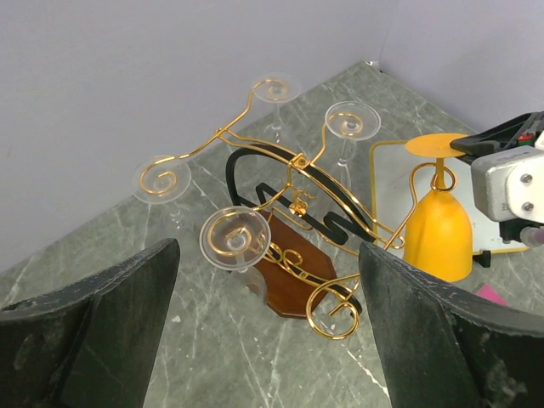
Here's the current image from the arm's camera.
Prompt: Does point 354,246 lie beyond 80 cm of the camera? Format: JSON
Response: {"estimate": false}

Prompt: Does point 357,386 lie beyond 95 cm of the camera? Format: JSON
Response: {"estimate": false}

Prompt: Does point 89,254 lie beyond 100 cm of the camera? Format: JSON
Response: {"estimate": false}

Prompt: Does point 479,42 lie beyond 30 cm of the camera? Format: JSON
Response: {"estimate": true}

